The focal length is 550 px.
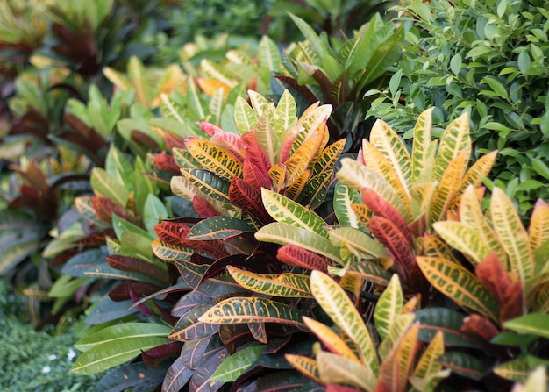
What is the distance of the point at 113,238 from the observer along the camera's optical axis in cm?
224

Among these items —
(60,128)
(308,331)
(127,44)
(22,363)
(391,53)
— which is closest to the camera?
(308,331)

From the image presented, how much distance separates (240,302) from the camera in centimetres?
144

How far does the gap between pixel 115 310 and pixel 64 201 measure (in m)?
1.33

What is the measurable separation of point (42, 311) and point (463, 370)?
2673mm

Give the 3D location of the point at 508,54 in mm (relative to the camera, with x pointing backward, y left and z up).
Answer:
(-1518, -645, 390)

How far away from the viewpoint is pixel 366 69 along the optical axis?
1.98 metres

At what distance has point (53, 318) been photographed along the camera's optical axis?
2.91 meters

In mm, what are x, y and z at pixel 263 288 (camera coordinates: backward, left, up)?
(-1428, 28, -239)

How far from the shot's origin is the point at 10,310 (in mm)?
3135

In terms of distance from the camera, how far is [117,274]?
78.7 inches

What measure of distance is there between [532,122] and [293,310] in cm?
78

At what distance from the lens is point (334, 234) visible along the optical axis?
1.28 meters

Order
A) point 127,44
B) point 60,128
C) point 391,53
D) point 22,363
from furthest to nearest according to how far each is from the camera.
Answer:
point 127,44 > point 60,128 > point 22,363 > point 391,53

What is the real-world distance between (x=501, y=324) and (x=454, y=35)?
2.72 ft

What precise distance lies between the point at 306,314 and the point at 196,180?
50 centimetres

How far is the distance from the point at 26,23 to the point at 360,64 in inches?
128

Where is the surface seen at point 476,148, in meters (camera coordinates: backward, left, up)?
(-1.51, -0.56, 0.13)

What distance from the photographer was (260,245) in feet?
5.30

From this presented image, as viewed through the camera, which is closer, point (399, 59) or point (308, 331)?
point (308, 331)

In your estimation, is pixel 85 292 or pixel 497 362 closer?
pixel 497 362

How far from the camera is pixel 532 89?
1460 millimetres

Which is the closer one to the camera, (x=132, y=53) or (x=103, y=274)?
(x=103, y=274)
